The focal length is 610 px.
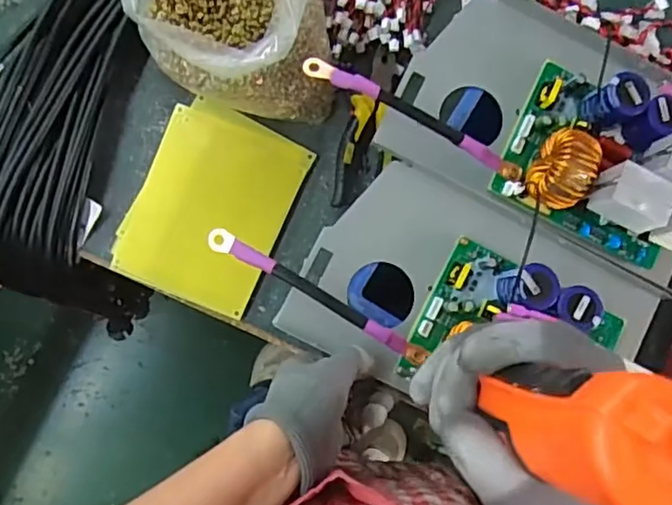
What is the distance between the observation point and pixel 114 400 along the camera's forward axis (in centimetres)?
123.4

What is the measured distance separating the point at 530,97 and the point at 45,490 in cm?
119.2

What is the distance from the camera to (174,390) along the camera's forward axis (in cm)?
131.4

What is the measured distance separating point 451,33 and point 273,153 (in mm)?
187

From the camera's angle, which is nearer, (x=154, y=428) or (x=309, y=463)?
(x=309, y=463)

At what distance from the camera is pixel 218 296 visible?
54.8 cm

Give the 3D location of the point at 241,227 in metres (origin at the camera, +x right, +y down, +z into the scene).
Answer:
(-0.087, -0.023, 0.559)

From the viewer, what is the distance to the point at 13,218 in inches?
21.14

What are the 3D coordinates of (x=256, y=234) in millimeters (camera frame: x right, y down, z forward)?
(-74, -16, 561)

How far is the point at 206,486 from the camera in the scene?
0.347 m

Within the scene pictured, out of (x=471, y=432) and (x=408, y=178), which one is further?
(x=408, y=178)

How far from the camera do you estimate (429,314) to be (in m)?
0.475

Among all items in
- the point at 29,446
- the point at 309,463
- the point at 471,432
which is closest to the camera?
the point at 471,432

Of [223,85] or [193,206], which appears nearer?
[223,85]

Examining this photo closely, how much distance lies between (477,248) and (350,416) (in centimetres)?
16.5

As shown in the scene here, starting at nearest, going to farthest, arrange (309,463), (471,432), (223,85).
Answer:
(471,432), (309,463), (223,85)

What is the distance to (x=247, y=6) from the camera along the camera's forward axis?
0.497 meters

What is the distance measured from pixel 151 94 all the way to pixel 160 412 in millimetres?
906

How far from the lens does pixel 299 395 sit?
15.71 inches

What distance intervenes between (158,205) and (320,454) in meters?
0.275

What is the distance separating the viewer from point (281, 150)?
56.2 cm

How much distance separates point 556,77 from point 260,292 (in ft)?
1.023

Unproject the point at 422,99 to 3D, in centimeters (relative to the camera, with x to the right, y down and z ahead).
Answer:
(7.1, -12.6, 50.1)
